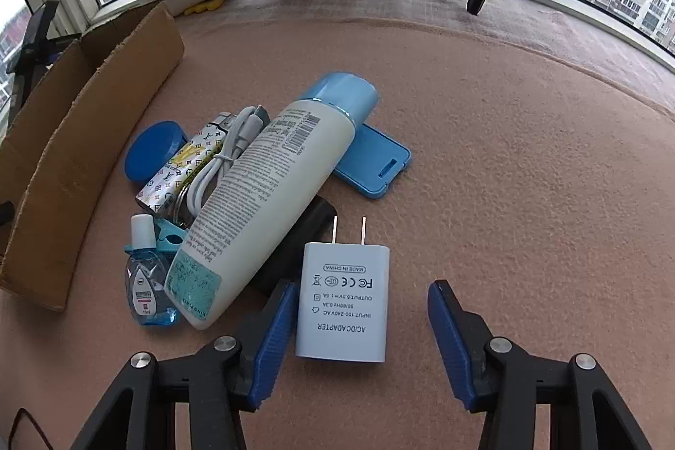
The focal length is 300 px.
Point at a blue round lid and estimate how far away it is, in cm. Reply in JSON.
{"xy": [154, 151], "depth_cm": 15.7}
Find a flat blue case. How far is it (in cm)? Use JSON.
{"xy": [370, 160], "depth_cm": 16.0}
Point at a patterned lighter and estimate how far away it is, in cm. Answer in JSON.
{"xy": [178, 175], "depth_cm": 14.2}
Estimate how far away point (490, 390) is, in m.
0.062
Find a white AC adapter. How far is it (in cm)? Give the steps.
Location: (344, 301)
Endpoints: (300, 286), (387, 290)
Span in the image = √((387 - 300)² + (290 - 286)²) = 87 px
Physical span ≈ 3.3 cm
Distance from the camera = focal length × physical span / span in the image = 300 × 3.3 / 87 = 11.4 cm
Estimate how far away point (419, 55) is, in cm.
21.4
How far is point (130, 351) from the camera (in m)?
0.113
